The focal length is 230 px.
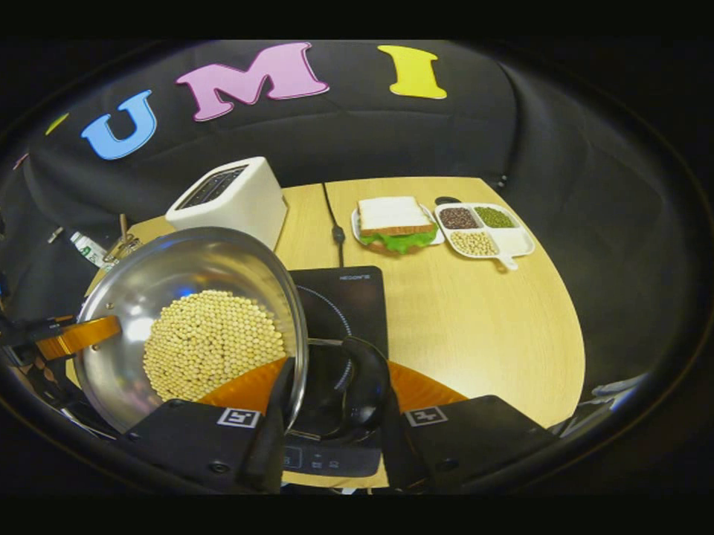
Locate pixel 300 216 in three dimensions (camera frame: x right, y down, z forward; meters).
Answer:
(-0.103, -0.109, 0.402)

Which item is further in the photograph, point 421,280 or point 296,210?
point 296,210

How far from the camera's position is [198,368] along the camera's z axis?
14.1cm

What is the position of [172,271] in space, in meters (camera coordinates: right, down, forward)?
(-0.196, 0.000, 0.179)

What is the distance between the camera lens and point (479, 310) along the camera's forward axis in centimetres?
25.4

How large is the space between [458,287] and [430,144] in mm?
497

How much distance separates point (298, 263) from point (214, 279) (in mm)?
147

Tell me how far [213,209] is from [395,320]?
26.7 centimetres

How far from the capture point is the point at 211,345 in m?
0.159

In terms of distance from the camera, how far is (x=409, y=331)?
9.70 inches

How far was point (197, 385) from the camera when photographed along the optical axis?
0.425ft

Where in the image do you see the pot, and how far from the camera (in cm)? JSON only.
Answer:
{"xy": [187, 327], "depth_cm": 16.7}

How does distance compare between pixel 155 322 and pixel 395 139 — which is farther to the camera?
pixel 395 139

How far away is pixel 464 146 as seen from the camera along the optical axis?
504 millimetres

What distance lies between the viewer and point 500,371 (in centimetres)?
19.8

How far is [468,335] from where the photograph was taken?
23.5 cm

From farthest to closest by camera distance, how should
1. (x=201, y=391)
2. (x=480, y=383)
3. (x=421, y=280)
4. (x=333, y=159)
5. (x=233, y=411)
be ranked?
1. (x=333, y=159)
2. (x=421, y=280)
3. (x=480, y=383)
4. (x=201, y=391)
5. (x=233, y=411)

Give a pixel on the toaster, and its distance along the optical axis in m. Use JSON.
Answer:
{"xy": [232, 198], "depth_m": 0.231}

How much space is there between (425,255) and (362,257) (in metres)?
0.091
